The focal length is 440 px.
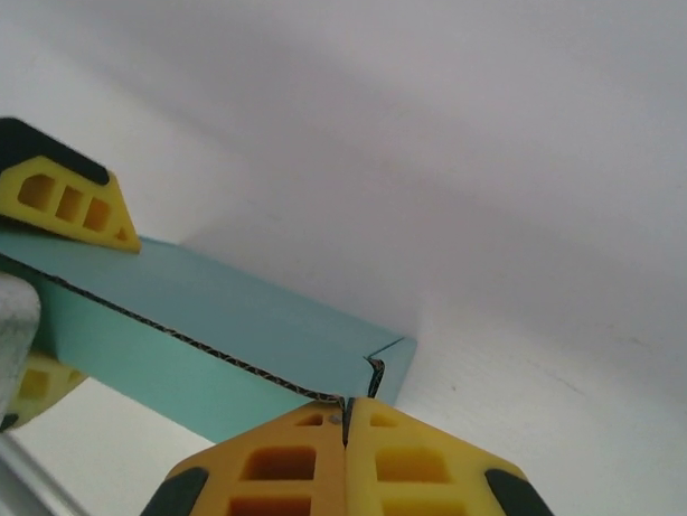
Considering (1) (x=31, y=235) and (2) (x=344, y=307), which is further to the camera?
(2) (x=344, y=307)

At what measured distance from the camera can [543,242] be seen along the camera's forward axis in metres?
0.21

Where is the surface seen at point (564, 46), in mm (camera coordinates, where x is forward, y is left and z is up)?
(222, -114, 109)

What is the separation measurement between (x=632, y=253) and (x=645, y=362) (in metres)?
0.05

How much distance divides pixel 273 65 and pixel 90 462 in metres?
0.26

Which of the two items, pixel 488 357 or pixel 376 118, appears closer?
pixel 488 357

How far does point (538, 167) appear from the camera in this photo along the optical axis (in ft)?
0.71

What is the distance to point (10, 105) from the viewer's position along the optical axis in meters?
0.32

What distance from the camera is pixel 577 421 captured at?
0.19m

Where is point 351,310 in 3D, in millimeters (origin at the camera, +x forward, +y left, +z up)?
(228, -4, -27)

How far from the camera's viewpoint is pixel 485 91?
22.9 centimetres

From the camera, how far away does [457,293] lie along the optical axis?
0.708ft

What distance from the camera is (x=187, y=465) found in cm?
6.6

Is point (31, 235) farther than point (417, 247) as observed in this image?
No

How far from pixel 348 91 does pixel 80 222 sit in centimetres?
15.8

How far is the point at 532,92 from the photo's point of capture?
8.76 inches

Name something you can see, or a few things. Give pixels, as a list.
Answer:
- box (243, 317)

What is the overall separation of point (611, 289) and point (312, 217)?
0.15 meters
